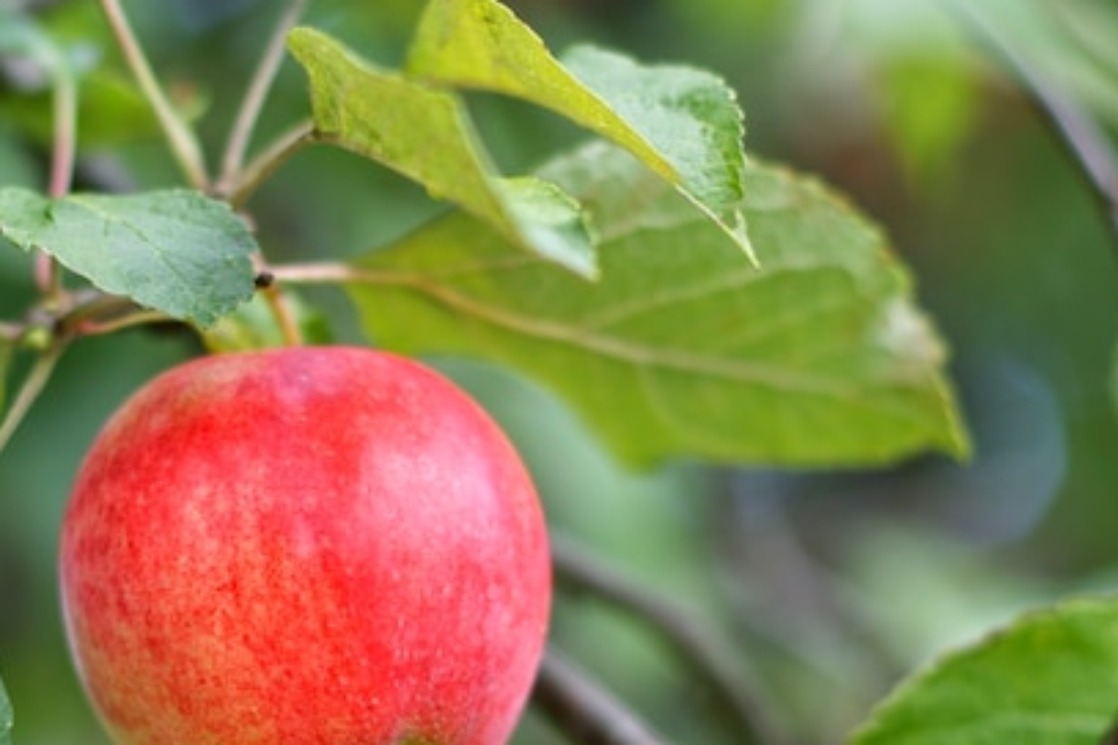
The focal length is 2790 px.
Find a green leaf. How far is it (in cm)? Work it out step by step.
Location: (688, 320)
Endpoints: (358, 265), (940, 369)
Span in the image = sqrt((940 - 358)^2 + (369 - 265)^2) = 591 px
Actual span ≈ 9.1 cm
Distance from the camera = focal length * actual span / span in the image = 2790 * 9.1 / 591 = 43.0 cm
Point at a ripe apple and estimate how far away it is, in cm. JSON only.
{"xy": [303, 595], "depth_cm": 34.9}
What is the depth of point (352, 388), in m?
0.36
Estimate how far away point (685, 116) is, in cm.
34.6
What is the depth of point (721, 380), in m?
0.44
